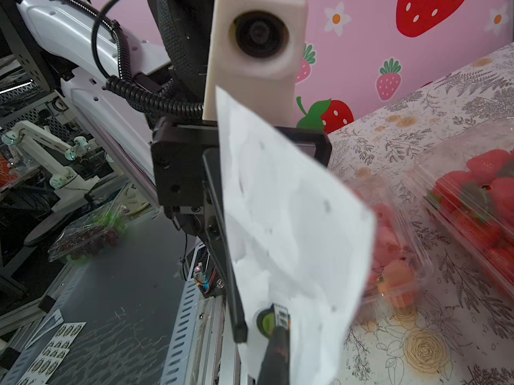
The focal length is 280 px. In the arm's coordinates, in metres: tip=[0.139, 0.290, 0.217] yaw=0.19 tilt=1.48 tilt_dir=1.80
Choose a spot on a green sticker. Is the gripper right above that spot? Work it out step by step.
Green sticker: at (269, 321)
Spot straight below the gripper: below the image
Error right in the image: about 0.000 m
Error up in the image: about -0.002 m
Image right, in the arm's axes = (cos(yaw), sin(yaw)) = (cos(0.19), sin(0.19)) = (0.982, 0.189)
Image up, in the arm's axes = (-sin(yaw), cos(yaw)) = (-0.189, 0.982)
Move = error right * image right + error up * image up = 0.000 * (0.982, 0.189) + (-0.002) * (-0.189, 0.982) = (0.000, -0.002) m
New position = tip + move = (0.139, 0.290) + (0.000, -0.002) = (0.139, 0.288) m
Distance to move = sqrt(0.000^2 + (-0.002)^2) = 0.002 m
Lined up (within 0.02 m)? 0.002 < 0.02, so yes
